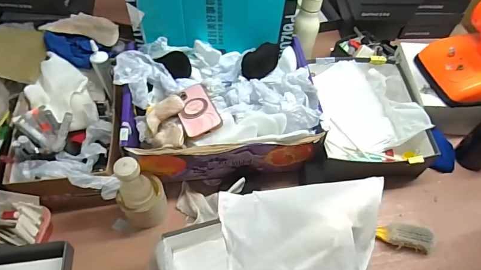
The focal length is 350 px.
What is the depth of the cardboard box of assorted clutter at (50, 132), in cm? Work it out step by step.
Endpoints: (52, 52), (52, 199)
Actual span: about 31.0 cm
Span in the image = 199 - 52 = 147 px
Depth = focal length * actual span / span in the image = 350 * 31.0 / 147 = 73.8 cm
